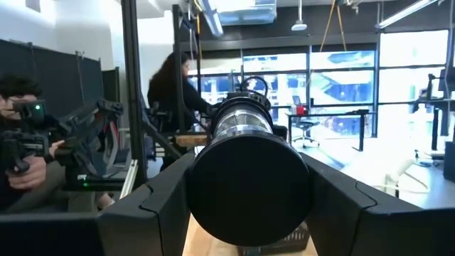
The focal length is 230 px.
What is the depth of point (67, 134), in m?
0.739
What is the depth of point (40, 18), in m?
3.017
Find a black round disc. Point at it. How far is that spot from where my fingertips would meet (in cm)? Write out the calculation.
Where the fingertips would meet: pixel (248, 165), depth ≈ 10.9 cm
Black round disc: pixel (249, 182), depth ≈ 8.3 cm
Ahead = object depth - fingertip depth = 8.3 - 10.9 = -2.6 cm
Right of the fingertips ≈ -0.2 cm
Down from the fingertips ≈ 0.1 cm
Total distance = √(ahead² + right² + down²) = √((-2.6)² + (-0.2)² + 0.1²) = 2.6 cm
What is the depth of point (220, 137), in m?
0.085
